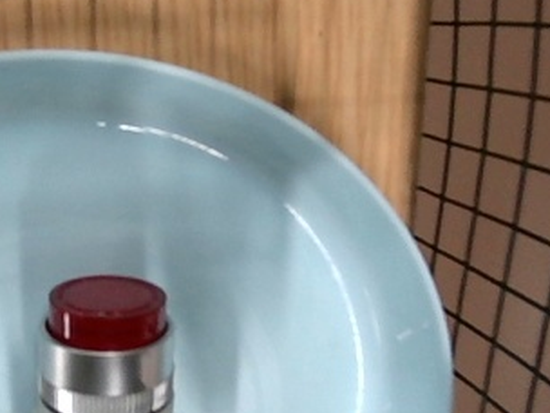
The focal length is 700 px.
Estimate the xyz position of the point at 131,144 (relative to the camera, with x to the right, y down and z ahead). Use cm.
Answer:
(-2.9, -1.2, 13.8)

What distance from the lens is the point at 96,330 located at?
0.438 feet

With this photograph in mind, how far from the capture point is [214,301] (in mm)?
162

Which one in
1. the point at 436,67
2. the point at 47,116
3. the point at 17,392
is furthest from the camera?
the point at 436,67

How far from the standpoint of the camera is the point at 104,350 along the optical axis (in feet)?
0.439

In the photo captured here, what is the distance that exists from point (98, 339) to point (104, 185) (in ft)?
0.102

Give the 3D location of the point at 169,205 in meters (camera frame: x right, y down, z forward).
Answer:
(-0.023, 0.000, 0.148)

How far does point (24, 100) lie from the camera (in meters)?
0.124

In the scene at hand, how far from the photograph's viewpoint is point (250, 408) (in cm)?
17.3

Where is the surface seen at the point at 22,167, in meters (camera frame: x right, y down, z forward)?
(-0.049, -0.008, 0.132)

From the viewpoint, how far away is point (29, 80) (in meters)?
0.118

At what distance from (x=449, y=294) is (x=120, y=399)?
27.9 centimetres

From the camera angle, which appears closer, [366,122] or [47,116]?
[47,116]

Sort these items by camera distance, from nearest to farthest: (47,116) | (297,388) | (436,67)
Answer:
(47,116) < (297,388) < (436,67)

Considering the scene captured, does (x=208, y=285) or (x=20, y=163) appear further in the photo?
(x=208, y=285)

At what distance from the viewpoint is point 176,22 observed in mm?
142

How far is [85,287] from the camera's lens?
14.4 centimetres

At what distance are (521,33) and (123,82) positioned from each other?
0.924ft

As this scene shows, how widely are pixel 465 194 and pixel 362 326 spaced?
21.8 centimetres

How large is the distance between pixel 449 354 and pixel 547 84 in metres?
0.245

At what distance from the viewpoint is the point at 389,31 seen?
16.1cm
